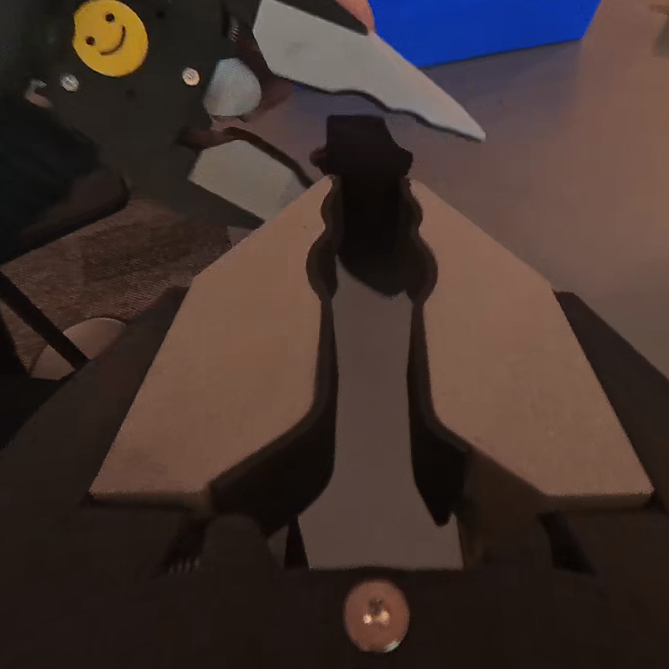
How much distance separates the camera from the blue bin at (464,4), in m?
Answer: Close to 0.371m.
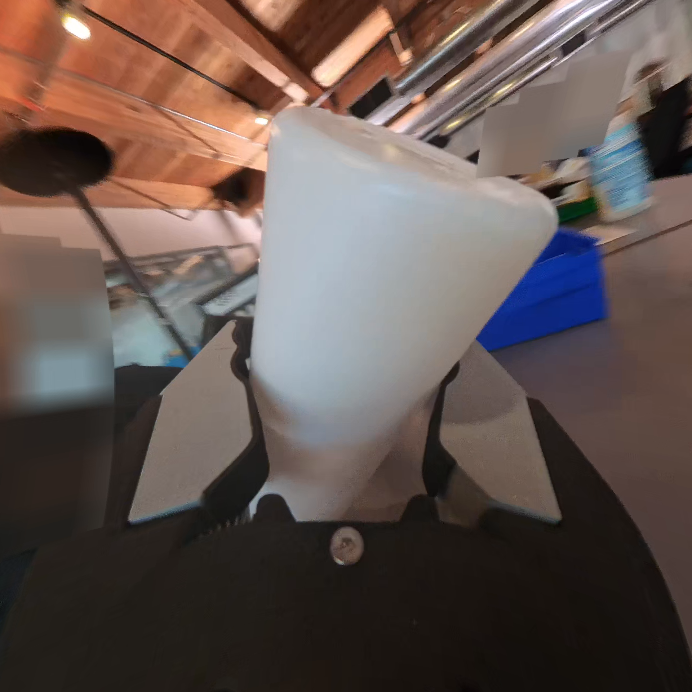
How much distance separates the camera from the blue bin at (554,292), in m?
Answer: Close to 0.371m.
